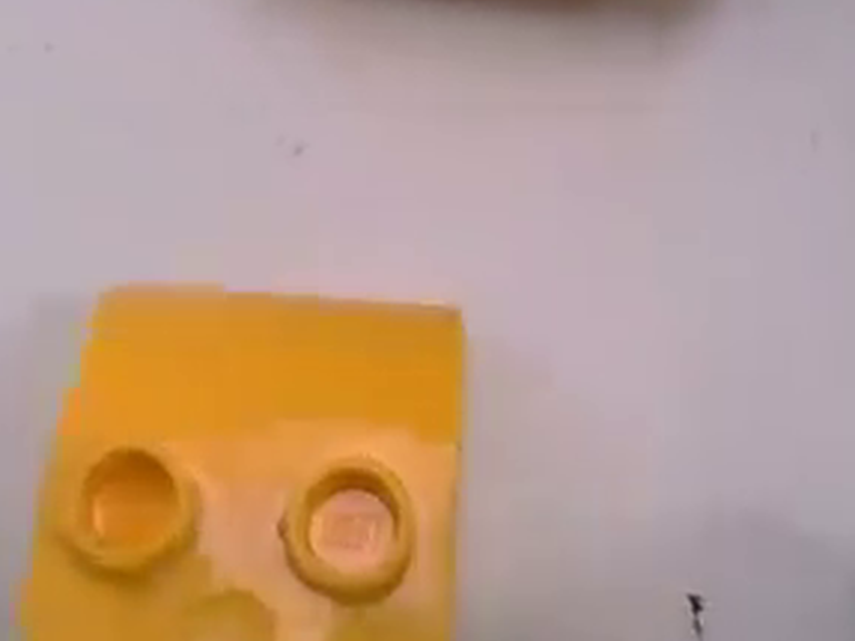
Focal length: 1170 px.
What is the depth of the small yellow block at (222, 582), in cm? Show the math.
Physical span: about 3.0 cm
Edges: (29, 572), (454, 596)
Apparent span = sqrt((454 - 29)^2 + (596 - 572)^2) = 426 px
Distance = focal length * physical span / apparent span = 1170 * 3.0 / 426 = 8.2 cm
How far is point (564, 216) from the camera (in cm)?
12.0
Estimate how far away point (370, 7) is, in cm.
13.1
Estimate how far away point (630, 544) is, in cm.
10.5
